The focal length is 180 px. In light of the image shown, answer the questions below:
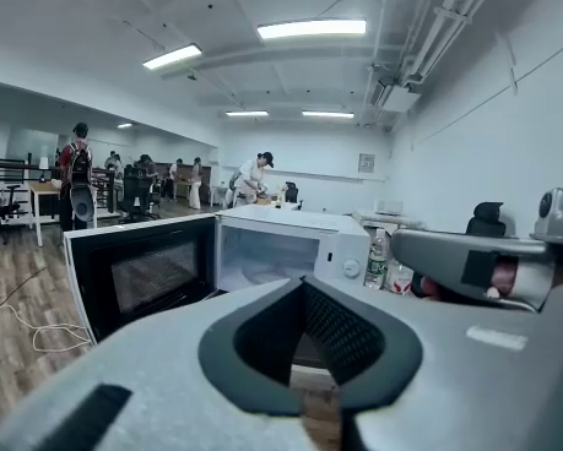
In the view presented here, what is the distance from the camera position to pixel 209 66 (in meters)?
2.905

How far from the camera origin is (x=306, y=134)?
5.156m

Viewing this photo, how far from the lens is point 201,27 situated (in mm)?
1943

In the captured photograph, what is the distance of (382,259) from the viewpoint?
0.643m

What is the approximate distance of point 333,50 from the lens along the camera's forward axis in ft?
7.310

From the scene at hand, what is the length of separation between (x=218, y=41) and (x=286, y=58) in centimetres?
134.0

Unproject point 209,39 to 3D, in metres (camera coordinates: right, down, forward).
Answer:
(-1.427, -3.307, 2.249)

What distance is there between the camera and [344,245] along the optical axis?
0.465m

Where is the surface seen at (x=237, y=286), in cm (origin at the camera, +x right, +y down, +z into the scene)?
(-14.2, 19.8, 59.8)

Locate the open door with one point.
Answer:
(144, 271)

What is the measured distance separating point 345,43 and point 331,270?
346.3cm

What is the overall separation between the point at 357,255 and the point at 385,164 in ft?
18.348

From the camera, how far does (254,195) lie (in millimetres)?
2821

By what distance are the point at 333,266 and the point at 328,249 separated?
0.049m

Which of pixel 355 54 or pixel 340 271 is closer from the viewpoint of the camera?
pixel 340 271

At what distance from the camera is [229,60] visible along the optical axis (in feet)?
9.017
